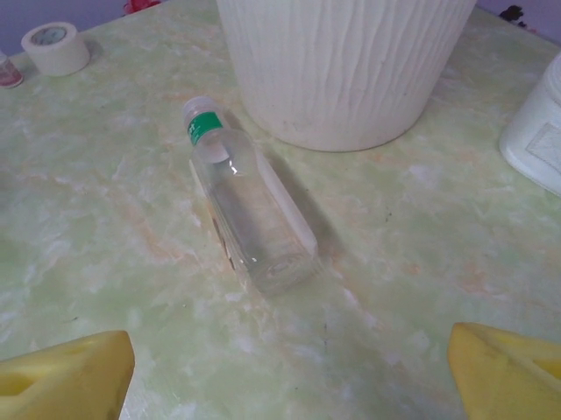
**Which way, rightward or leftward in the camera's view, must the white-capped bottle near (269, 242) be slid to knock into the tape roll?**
leftward

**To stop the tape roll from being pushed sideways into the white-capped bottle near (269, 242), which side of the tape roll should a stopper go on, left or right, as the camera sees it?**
right

